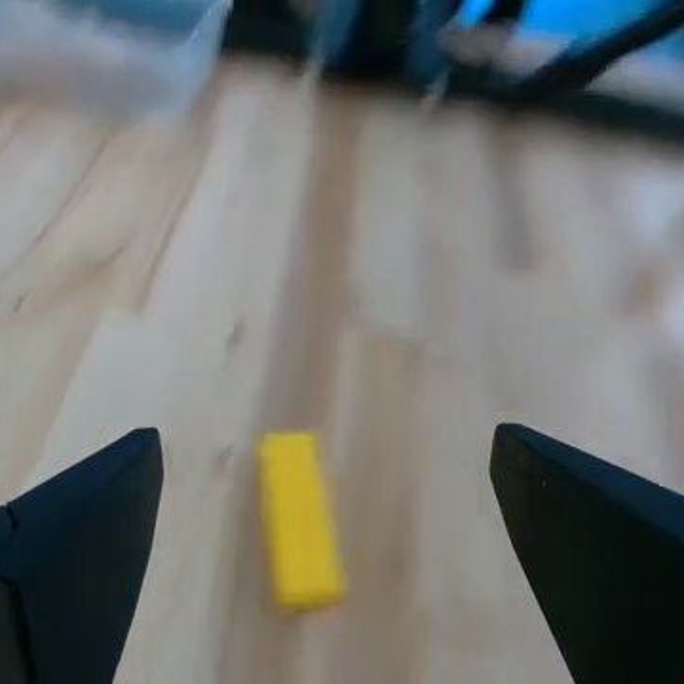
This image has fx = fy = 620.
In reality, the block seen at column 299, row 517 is 1.2 in wide.
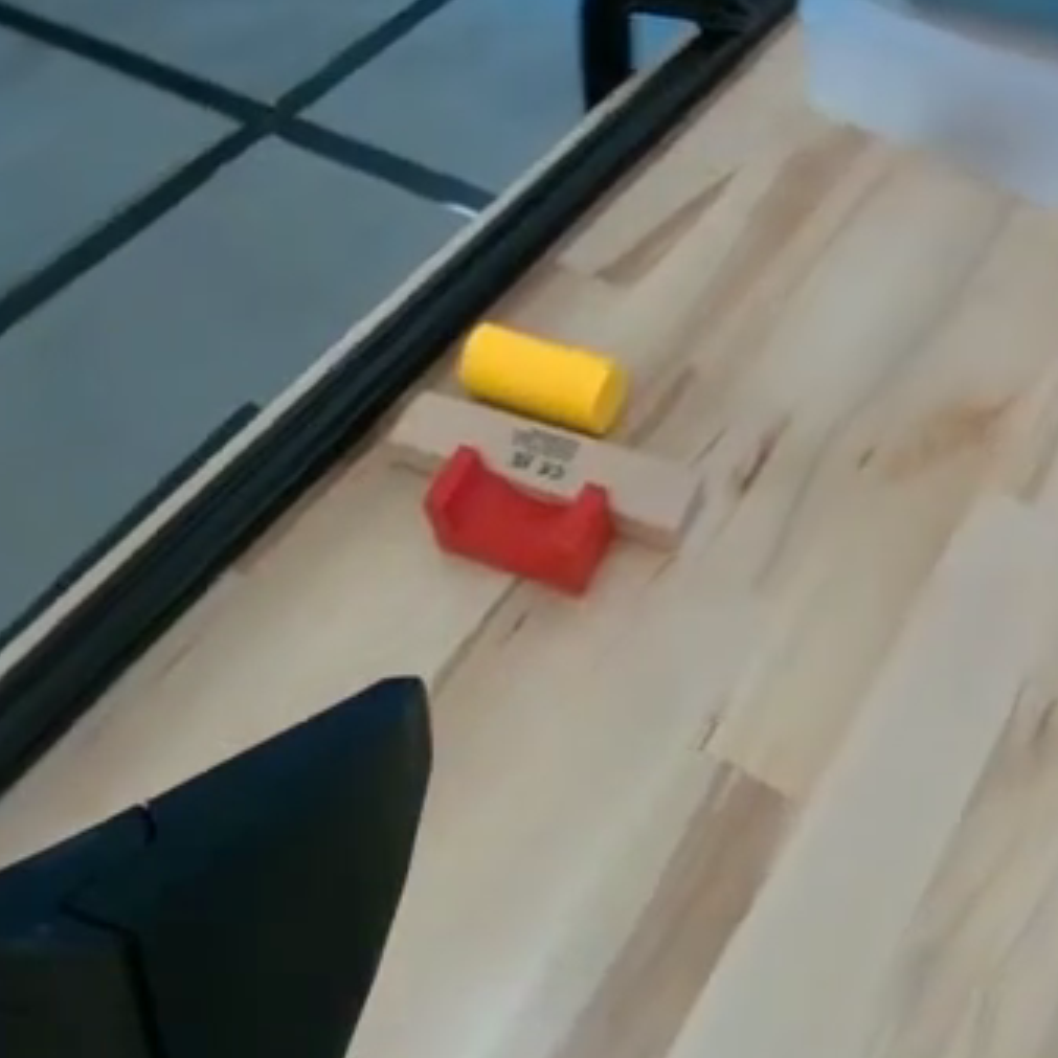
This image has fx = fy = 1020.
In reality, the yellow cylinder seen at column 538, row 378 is 1.2 in wide.
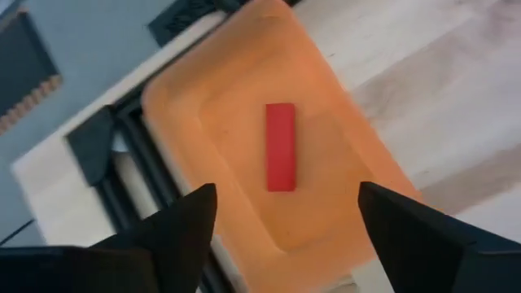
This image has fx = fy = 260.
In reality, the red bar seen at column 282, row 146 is 1.0 in wide.
